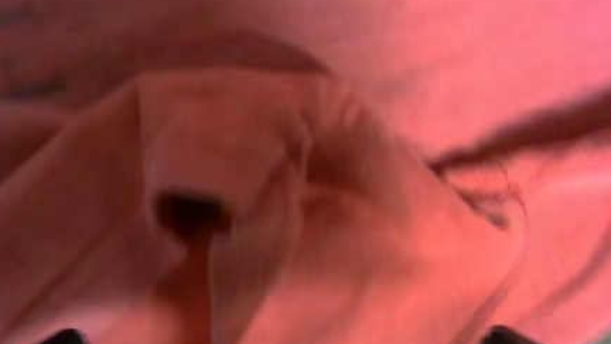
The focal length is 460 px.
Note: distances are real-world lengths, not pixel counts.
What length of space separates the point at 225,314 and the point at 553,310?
10.6 cm

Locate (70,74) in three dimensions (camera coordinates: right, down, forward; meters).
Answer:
(-0.060, -0.025, 0.115)

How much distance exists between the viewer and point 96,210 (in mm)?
119

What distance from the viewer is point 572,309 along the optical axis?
0.152 meters

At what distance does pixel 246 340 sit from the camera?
12.9 centimetres

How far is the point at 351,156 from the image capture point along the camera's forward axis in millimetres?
131

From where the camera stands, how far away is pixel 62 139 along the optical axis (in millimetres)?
113

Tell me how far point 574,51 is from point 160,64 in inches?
4.89

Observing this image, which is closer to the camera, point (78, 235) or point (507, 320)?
point (78, 235)

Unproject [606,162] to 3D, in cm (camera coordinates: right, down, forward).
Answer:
(9.0, -0.3, 14.2)

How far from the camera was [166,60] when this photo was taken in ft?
0.393

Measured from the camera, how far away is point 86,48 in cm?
11.5

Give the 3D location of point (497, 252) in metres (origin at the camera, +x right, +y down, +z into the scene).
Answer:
(0.059, 0.025, 0.143)

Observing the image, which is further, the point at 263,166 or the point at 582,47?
the point at 582,47

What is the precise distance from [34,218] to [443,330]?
0.122 meters

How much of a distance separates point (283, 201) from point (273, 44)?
43mm

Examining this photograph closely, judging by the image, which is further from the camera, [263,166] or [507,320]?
[507,320]

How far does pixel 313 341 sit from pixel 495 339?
5.8 centimetres

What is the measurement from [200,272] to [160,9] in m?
0.071

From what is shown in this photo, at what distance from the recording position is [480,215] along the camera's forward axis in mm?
139

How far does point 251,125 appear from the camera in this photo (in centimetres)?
12.0
